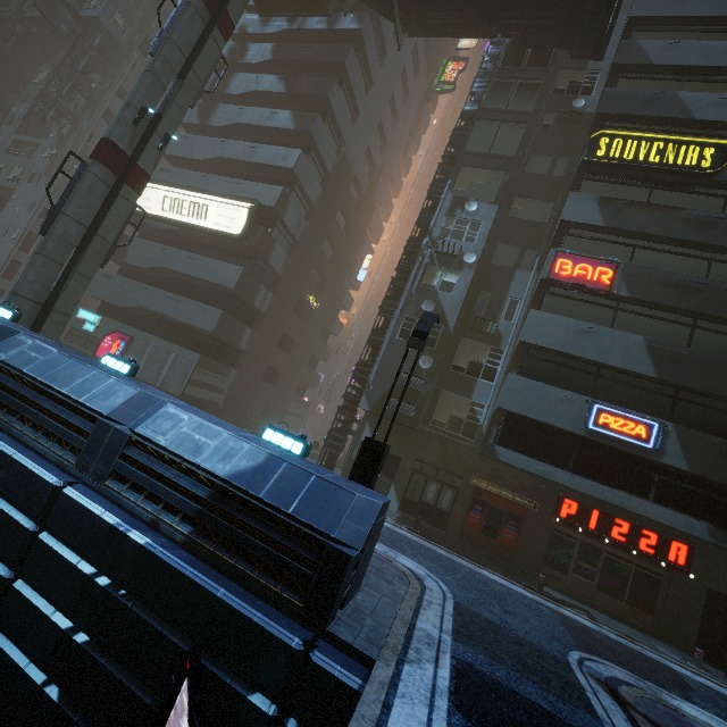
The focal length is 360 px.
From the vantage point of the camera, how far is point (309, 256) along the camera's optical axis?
28.9 meters

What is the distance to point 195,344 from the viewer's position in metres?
23.7

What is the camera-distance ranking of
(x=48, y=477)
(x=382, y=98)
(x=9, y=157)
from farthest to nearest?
(x=9, y=157), (x=382, y=98), (x=48, y=477)

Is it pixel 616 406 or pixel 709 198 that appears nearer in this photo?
pixel 616 406

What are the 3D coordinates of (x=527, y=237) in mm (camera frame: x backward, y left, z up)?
(-19625, -8862, 6777)

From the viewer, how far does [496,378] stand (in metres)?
17.7

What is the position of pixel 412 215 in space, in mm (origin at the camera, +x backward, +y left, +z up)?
(-59781, -8127, 24380)

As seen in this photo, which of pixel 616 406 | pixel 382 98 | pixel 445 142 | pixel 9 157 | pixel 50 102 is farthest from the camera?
pixel 445 142

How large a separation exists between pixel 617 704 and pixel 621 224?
645 inches

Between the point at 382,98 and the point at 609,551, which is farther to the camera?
the point at 382,98

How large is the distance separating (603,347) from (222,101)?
32.2 metres

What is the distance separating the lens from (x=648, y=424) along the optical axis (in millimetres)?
13297

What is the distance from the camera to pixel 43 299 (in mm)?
14430

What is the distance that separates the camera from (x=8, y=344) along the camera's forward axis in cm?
1014

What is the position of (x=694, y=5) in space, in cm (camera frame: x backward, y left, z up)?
(-1752, -1596, 1727)

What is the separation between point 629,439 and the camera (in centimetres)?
1331

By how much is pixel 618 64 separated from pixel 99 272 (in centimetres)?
3332

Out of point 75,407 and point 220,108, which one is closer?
point 75,407

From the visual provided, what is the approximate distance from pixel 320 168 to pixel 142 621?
28.7m

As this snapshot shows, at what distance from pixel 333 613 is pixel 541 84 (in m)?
26.3

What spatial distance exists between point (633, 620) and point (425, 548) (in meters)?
9.31

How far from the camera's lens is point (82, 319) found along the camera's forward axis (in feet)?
82.1

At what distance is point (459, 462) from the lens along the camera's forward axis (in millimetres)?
17453
